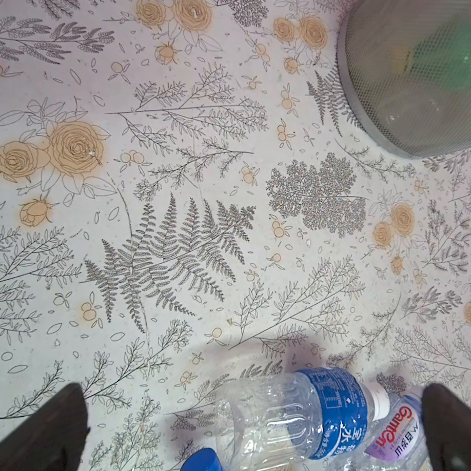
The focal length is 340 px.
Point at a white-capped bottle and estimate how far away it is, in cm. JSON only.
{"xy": [303, 415], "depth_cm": 26.8}
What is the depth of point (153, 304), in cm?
28.6
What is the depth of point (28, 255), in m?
0.255
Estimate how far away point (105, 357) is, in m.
0.266
